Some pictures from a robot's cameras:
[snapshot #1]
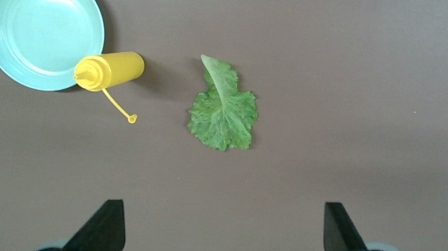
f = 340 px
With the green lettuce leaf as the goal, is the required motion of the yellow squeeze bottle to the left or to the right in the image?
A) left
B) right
B) right
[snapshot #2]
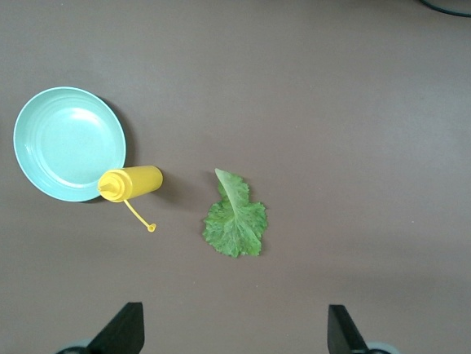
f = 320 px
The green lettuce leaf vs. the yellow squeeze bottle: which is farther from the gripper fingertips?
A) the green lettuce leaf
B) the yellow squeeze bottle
A) the green lettuce leaf
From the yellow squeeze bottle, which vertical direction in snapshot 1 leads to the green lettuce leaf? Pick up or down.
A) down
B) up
A) down
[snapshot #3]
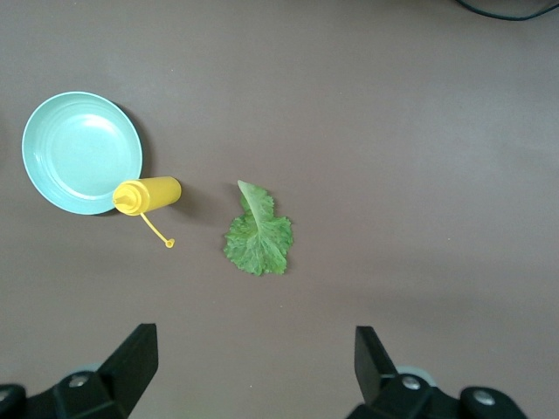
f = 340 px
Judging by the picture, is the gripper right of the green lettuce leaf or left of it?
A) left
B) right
B) right
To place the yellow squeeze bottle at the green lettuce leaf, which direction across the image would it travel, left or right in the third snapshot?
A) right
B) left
A) right
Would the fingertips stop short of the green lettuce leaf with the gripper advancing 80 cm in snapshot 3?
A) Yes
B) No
B) No
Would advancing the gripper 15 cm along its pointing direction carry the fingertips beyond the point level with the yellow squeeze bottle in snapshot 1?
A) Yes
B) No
B) No
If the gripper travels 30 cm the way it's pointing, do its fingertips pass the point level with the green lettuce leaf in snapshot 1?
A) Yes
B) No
B) No
